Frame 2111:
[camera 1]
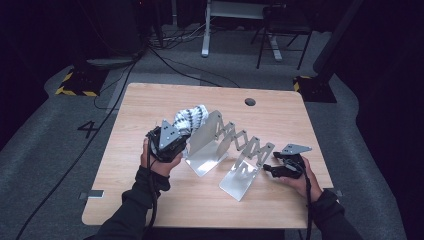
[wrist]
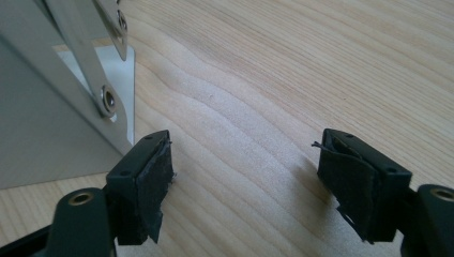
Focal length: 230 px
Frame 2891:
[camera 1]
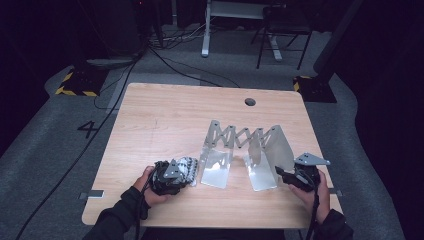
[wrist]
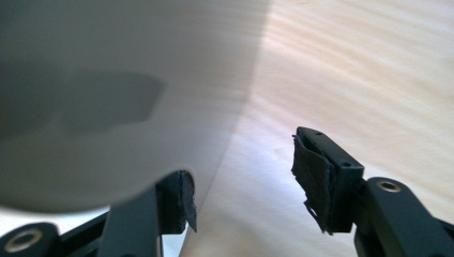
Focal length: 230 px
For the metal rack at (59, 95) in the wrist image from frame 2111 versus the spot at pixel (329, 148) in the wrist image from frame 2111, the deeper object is the spot at pixel (329, 148) in the wrist image from frame 2111.
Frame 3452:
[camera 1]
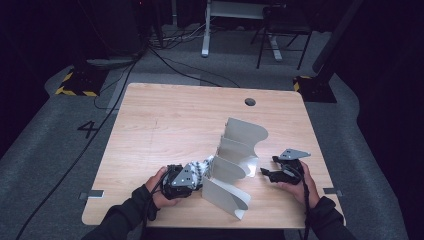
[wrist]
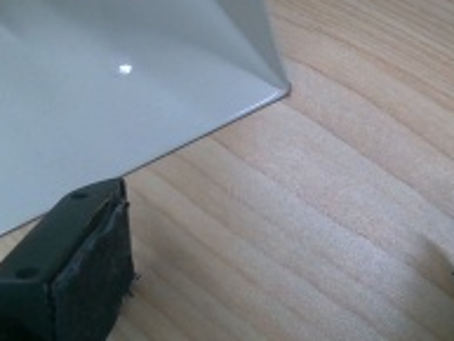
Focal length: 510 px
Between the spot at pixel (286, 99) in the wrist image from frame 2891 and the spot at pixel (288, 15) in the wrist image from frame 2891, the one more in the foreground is the spot at pixel (286, 99) in the wrist image from frame 2891.
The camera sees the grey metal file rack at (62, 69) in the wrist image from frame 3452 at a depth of 0.136 metres.
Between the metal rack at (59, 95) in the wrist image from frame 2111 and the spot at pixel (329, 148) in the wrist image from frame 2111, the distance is 0.088 metres.
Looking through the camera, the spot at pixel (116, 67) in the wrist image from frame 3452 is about 0.135 metres away.
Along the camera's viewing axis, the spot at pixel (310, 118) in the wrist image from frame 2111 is 0.121 metres out.
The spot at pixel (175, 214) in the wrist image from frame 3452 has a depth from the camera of 0.113 metres.
